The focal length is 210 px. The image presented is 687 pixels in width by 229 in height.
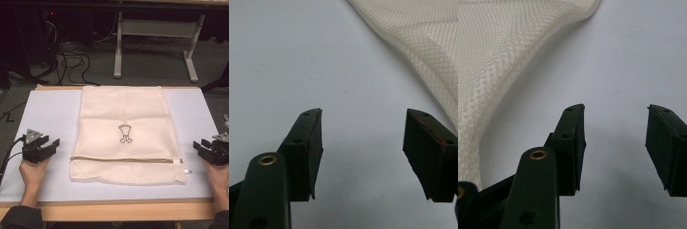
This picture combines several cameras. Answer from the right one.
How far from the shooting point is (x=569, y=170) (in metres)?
0.077

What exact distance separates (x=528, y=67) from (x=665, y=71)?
131 mm

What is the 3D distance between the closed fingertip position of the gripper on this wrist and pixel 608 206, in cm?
5.0

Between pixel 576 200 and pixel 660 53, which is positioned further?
pixel 660 53

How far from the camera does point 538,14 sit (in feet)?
0.625

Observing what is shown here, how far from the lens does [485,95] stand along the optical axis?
5.66 inches

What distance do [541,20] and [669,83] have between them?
123 millimetres

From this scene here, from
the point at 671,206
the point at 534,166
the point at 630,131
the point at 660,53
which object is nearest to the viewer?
the point at 534,166

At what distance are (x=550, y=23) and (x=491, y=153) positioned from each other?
118 millimetres

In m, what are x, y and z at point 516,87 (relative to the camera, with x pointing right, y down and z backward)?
(-0.050, -0.025, -0.197)

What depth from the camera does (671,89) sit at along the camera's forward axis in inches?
6.48

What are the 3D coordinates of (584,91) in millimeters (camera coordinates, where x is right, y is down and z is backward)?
(11, -20, -180)

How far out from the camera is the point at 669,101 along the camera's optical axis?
0.520 ft

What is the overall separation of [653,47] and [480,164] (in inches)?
7.25

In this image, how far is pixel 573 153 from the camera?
0.252 feet

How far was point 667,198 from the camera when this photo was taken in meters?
0.118

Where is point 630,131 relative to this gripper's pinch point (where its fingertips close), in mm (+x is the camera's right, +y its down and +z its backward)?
(20, 7, -39)

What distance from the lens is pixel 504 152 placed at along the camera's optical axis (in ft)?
0.518

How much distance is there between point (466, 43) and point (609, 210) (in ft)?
0.775

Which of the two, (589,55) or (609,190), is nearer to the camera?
(609,190)

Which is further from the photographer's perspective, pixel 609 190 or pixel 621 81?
pixel 621 81

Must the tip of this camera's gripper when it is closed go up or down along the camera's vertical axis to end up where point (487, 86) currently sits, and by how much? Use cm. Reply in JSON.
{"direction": "up", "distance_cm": 2.5}

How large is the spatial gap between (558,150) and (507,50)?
11.4cm

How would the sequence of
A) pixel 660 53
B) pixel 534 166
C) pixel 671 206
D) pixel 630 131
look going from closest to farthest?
pixel 534 166 → pixel 671 206 → pixel 630 131 → pixel 660 53

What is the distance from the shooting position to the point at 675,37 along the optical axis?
202mm

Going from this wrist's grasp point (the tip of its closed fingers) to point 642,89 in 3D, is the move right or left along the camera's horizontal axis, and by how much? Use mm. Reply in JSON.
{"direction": "right", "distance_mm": 37}

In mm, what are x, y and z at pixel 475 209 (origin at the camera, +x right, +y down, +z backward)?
(-27, 26, -61)
